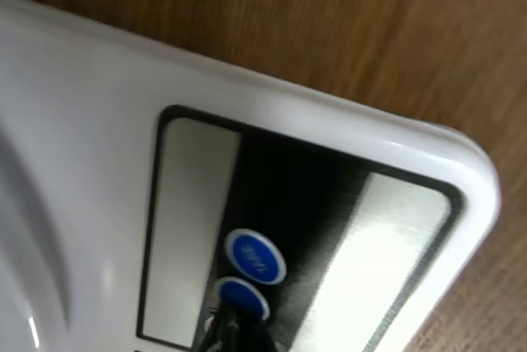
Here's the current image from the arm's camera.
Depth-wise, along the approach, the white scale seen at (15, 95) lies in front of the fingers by 0.8 centimeters.
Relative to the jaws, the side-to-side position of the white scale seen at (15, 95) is 4.5 centimeters left.
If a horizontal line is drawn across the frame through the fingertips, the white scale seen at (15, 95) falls above it.
